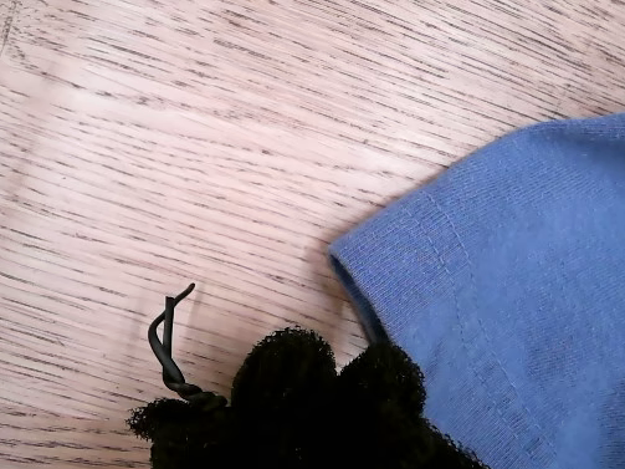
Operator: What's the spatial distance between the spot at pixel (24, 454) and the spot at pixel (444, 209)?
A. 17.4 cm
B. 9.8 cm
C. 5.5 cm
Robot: B. 9.8 cm
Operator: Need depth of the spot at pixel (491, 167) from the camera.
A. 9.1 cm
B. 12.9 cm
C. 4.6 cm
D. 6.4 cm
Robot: A. 9.1 cm
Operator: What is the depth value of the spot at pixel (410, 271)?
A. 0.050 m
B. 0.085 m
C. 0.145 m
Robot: B. 0.085 m
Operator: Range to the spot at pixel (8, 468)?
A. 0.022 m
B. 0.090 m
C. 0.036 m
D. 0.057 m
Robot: B. 0.090 m
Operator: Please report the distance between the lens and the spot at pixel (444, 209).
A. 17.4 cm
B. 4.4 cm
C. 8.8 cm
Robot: C. 8.8 cm
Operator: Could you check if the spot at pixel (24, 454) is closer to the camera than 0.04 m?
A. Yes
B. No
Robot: B. No
